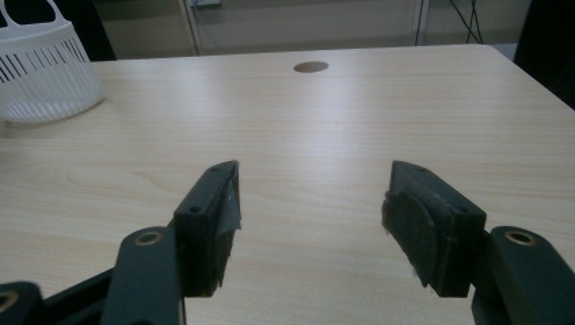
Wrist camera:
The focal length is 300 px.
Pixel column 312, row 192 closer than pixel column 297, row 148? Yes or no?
Yes.
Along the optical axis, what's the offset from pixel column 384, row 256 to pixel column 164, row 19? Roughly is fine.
The difference in camera distance, pixel column 164, row 19 minus pixel column 384, row 256, is 151 centimetres.
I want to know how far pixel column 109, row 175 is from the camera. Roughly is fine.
The range from the camera to pixel column 109, row 175 is 25 centimetres.
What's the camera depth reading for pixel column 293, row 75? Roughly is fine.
From the viewpoint of this photo, pixel column 293, row 75 is 42 centimetres away.
